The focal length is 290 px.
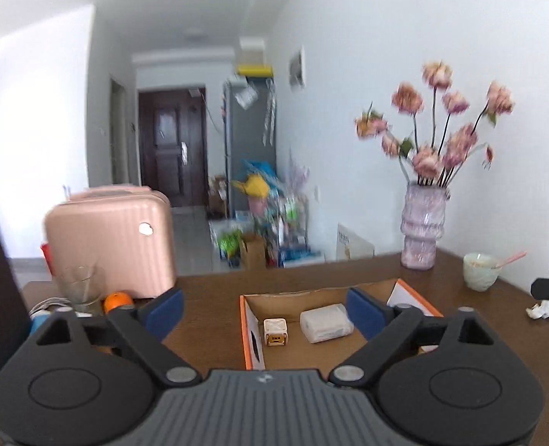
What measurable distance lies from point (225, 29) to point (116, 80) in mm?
1593

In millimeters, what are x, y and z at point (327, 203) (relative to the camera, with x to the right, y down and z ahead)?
(366, -132, 1953)

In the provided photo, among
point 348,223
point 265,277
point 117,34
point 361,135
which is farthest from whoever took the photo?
point 117,34

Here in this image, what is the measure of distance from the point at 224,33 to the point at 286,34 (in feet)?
4.48

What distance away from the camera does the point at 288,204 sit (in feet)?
7.26

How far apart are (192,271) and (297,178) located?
1.28m

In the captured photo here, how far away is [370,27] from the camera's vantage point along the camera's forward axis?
1150 millimetres

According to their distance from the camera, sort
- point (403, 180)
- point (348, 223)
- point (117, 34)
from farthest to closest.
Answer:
point (117, 34) > point (348, 223) > point (403, 180)

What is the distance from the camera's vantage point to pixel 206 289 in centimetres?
66.5

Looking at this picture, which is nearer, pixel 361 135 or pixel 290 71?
pixel 361 135

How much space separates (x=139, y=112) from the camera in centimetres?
418.8

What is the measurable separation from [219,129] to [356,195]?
362.7 centimetres

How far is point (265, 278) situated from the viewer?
2.395ft

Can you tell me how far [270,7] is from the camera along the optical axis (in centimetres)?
239.0

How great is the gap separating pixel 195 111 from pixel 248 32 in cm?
178.5

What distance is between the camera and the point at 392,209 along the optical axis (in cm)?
125.0

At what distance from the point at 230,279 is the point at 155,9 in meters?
3.16

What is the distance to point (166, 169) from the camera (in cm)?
456.6

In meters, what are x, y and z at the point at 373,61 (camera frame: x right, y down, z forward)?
(0.498, -0.793, 1.196)

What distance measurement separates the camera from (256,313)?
523 millimetres

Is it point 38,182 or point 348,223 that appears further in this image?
point 38,182

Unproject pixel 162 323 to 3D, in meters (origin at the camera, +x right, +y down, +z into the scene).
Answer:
(-0.046, 0.041, 0.107)

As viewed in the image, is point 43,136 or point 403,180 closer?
point 403,180
